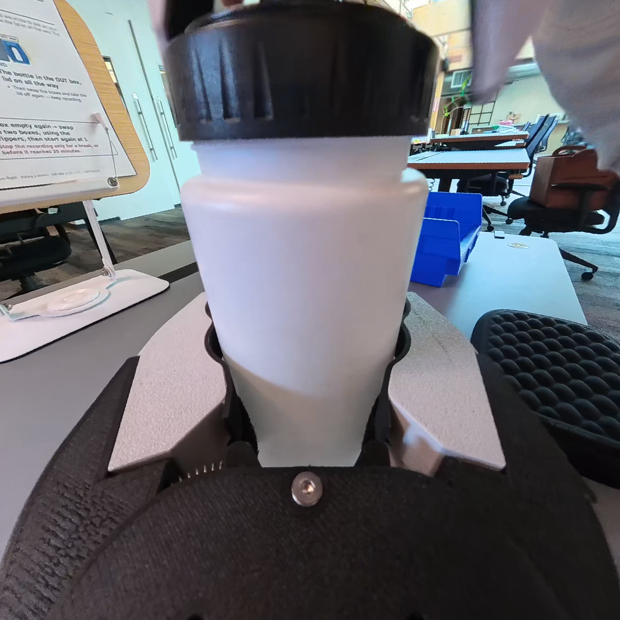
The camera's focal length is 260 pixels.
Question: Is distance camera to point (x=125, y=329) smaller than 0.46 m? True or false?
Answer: true

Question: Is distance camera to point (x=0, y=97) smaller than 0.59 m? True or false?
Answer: true

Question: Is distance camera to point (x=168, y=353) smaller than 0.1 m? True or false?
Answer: true

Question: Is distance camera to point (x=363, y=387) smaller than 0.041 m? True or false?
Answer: false

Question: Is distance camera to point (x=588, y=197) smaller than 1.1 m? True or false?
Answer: false

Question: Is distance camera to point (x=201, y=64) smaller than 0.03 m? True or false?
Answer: false

